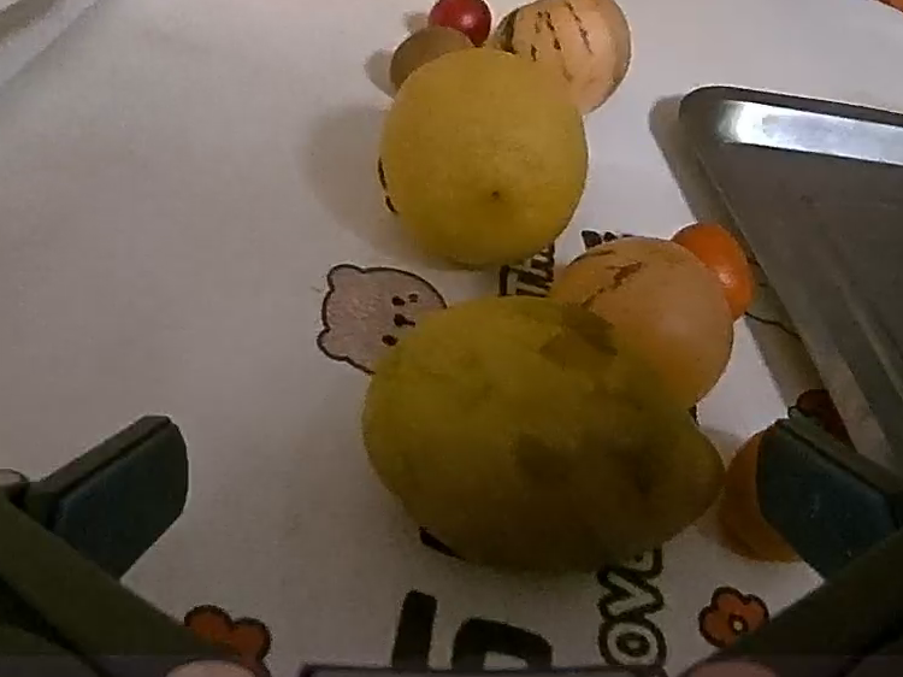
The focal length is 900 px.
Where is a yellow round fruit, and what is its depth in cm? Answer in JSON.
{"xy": [513, 425], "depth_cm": 14.4}
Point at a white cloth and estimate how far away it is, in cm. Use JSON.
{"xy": [133, 235], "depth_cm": 21.7}
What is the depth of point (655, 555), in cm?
18.4
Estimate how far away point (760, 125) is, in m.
0.350
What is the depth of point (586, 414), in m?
0.146
